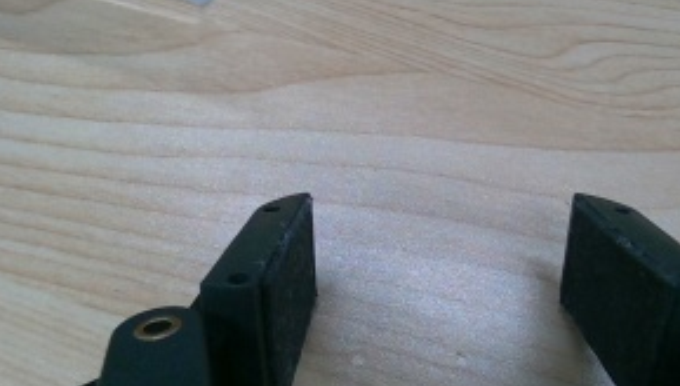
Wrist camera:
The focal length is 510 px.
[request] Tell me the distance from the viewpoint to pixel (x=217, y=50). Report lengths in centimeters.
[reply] around 14.8 centimeters
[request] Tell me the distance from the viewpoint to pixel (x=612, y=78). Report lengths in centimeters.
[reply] around 13.1 centimeters
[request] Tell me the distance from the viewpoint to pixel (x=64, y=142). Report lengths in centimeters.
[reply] around 13.5 centimeters
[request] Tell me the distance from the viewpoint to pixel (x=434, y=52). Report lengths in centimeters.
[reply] around 14.1 centimeters
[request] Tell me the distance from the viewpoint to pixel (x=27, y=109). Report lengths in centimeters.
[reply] around 14.2 centimeters
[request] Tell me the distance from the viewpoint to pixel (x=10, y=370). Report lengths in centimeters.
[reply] around 10.5 centimeters
